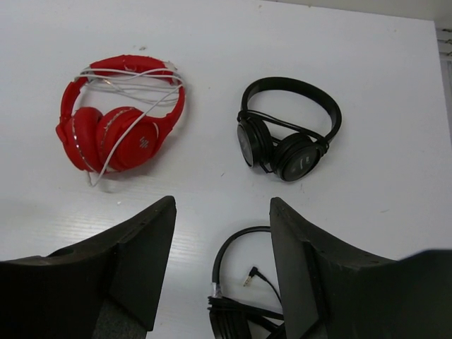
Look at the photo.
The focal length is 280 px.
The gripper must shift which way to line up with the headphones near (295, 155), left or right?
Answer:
right
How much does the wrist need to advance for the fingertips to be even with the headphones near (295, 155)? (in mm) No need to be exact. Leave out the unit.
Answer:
160
